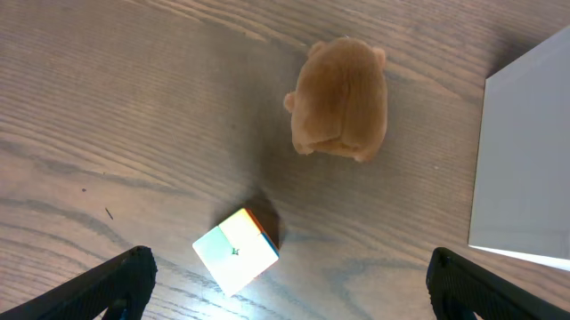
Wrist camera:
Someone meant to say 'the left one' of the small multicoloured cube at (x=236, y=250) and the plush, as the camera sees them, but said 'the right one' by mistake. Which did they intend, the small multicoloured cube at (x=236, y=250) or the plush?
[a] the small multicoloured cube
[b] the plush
a
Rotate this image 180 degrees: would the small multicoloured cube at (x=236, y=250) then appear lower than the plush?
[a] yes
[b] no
b
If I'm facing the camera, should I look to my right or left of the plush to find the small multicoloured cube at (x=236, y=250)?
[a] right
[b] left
a
